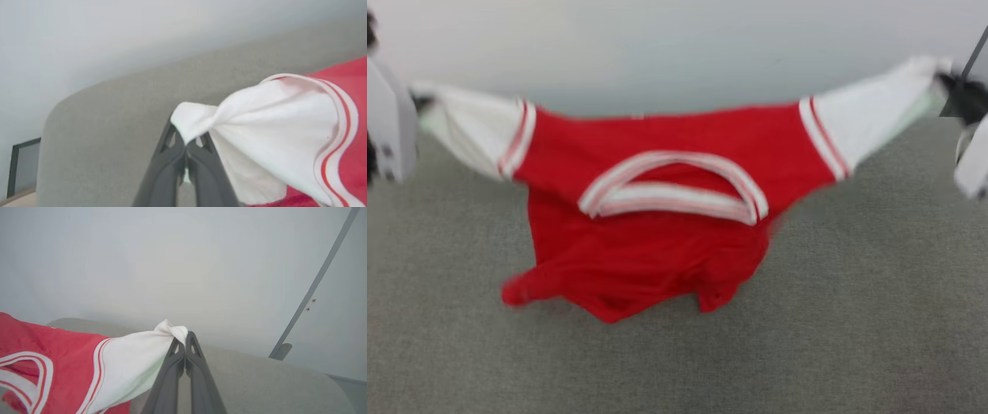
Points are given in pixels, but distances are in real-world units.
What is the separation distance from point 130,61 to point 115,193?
32.7cm

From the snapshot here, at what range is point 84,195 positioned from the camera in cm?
37.2

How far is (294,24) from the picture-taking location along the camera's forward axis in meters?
0.554

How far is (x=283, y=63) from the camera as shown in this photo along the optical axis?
0.425 meters

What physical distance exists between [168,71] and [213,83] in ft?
0.314

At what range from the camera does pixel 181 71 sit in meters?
0.451

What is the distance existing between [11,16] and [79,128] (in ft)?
0.790

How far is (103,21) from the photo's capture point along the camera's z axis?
45.9 cm

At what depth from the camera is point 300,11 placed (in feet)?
1.695

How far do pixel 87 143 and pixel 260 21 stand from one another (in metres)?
0.455

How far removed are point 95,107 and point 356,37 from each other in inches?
21.16

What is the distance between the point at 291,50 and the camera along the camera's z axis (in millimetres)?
440

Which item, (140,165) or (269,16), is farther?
(269,16)

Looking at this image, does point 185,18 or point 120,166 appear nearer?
point 120,166

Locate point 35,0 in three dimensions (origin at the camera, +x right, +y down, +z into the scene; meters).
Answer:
(-0.265, -0.183, 0.392)

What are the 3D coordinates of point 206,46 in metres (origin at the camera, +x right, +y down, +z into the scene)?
(0.058, -0.147, 0.574)

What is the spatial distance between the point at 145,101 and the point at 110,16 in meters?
0.188

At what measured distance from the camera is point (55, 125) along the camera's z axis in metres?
0.443

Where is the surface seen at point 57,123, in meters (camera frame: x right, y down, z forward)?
(-0.239, 0.038, 0.444)

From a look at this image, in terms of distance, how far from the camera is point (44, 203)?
0.379m

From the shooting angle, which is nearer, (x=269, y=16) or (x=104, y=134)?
(x=104, y=134)
